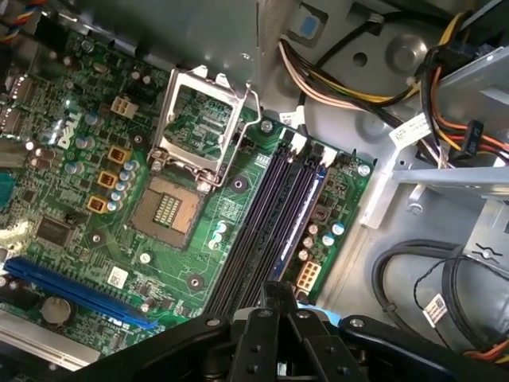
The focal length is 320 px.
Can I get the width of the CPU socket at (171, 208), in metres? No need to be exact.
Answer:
0.04 m
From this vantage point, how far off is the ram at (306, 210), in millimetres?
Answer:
187 mm
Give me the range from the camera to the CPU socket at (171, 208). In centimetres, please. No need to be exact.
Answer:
22 cm
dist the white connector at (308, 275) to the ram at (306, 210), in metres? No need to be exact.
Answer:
0.05 m
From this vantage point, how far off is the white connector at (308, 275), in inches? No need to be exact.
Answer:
8 in
